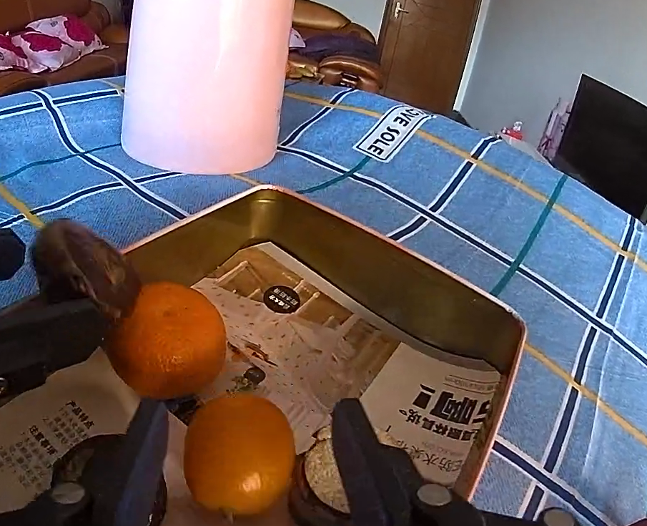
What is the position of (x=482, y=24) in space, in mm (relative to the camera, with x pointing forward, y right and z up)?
(3663, 1648, 2318)

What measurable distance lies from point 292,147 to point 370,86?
2990 mm

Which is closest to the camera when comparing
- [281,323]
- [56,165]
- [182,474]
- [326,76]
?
[182,474]

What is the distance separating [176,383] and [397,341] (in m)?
0.114

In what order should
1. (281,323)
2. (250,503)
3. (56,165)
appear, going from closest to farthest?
(250,503) → (281,323) → (56,165)

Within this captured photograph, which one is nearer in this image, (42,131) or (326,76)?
(42,131)

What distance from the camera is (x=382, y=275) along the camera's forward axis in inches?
8.55

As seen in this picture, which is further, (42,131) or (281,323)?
(42,131)

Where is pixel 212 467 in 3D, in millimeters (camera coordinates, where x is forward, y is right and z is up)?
(116, -31, -60)

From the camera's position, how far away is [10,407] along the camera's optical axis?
0.130 m

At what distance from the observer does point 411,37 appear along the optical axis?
12.553 ft

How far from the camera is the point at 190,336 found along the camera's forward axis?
14.8cm

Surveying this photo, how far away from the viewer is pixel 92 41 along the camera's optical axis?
7.718 feet

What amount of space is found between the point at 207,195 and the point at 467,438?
0.744 feet

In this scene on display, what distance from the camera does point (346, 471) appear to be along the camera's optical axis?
92 mm

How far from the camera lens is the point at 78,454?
4.23 inches

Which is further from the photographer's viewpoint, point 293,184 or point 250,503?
point 293,184

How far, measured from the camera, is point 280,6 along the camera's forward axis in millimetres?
288

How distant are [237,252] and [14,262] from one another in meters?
0.130

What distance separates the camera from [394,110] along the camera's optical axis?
40.6 cm

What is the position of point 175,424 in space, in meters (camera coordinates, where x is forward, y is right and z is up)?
(0.150, -0.054, -0.060)

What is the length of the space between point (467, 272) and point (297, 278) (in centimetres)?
12.9

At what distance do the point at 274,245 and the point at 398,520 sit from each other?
192mm
